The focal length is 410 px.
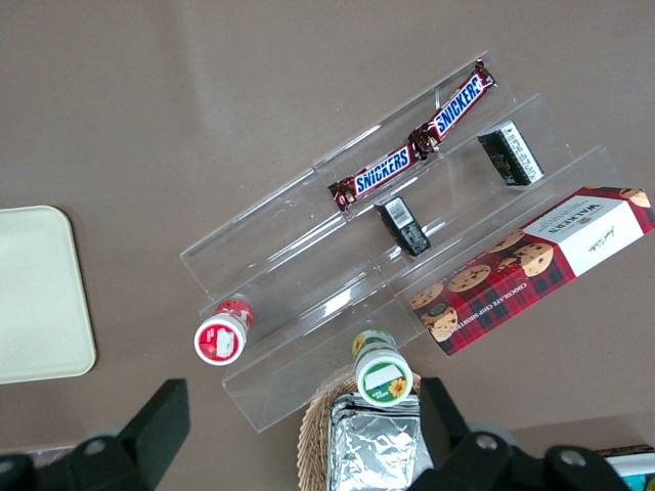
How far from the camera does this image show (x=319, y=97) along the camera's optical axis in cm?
57.1

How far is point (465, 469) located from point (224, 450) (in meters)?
0.637

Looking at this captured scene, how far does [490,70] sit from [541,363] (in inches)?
17.21

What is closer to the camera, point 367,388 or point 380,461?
point 367,388

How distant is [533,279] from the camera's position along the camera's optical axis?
1.276ft

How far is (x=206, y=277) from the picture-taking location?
59.4cm

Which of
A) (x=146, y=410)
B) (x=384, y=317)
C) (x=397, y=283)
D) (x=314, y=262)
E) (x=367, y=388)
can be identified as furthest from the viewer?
(x=314, y=262)

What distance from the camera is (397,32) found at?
561 mm

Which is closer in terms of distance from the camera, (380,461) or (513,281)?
(513,281)

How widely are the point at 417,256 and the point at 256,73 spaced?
33.6 cm

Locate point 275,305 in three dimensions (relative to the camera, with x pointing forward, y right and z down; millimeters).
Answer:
(597, -85, 93)

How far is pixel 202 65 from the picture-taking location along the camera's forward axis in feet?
1.849

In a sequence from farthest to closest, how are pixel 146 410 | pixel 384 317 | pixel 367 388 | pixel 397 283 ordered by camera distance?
pixel 397 283 > pixel 384 317 > pixel 367 388 > pixel 146 410

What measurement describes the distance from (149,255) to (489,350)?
0.521 m

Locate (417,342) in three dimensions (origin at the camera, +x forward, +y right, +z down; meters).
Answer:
(0.609, 0.125, 0.150)

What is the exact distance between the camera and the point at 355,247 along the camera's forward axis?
594 millimetres

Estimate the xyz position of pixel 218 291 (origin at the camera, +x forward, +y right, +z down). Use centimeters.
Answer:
(59.6, -16.9, 7.1)

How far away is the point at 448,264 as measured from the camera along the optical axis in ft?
1.892

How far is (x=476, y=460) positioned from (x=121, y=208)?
0.602m

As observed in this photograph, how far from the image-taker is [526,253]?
0.400 metres

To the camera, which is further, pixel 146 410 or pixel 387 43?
pixel 387 43

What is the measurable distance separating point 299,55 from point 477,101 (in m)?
0.250

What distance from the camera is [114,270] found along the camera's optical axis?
23.40 inches
